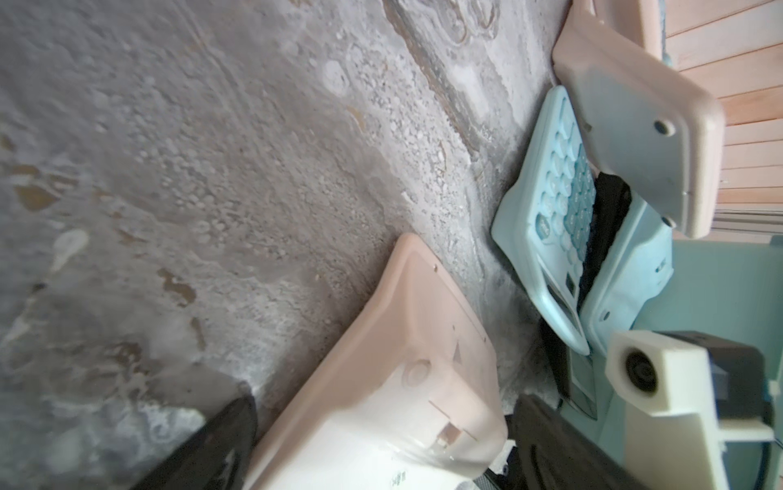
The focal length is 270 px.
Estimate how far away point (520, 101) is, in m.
0.171
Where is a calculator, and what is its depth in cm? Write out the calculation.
Position in the image: (545, 211)
Endpoints: (539, 312), (548, 92)
Apparent size = √((548 − 539)² + (312 − 92)²) = 220 px
Real size ≈ 13.3 cm
Distance = focal length × real size ÷ apparent size = 270 × 13.3 ÷ 220 = 16.3 cm
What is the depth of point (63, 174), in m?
0.061
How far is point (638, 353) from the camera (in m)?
0.126
